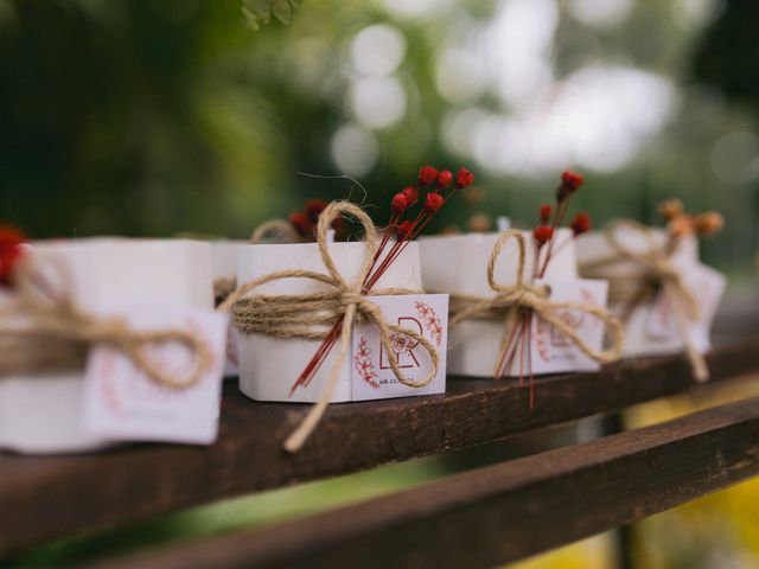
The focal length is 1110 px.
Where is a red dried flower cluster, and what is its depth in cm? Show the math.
Position in the image: (541, 266)
Endpoints: (531, 406), (572, 173)
Span in the image = √((572 - 531)² + (406 - 173)²) = 237 px
True span ≈ 7.6 cm
Depth = focal length × true span / span in the image = 1110 × 7.6 / 237 = 35.6 cm
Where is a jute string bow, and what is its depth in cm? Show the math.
Position in the image: (326, 313)
Endpoints: (312, 432), (319, 216)
Span in the image = √((319 - 312)² + (432 - 216)²) = 216 px
True span ≈ 6.1 cm
Depth = focal length × true span / span in the image = 1110 × 6.1 / 216 = 31.3 cm
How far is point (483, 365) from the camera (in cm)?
36.4
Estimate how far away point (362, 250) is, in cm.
31.7
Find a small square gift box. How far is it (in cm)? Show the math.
Position in the image: (337, 321)
Endpoints: (233, 319), (446, 319)
Span in the image = 446 - 233 = 213 px
True span ≈ 6.1 cm
Depth = focal length × true span / span in the image = 1110 × 6.1 / 213 = 31.8 cm
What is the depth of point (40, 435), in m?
0.271
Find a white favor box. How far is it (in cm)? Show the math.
Position in the image: (297, 353)
Endpoints: (242, 389), (413, 242)
Span in the image = √((413 - 242)² + (389 - 242)²) = 225 px
True span ≈ 6.4 cm
Depth = focal length × true span / span in the image = 1110 × 6.4 / 225 = 31.6 cm
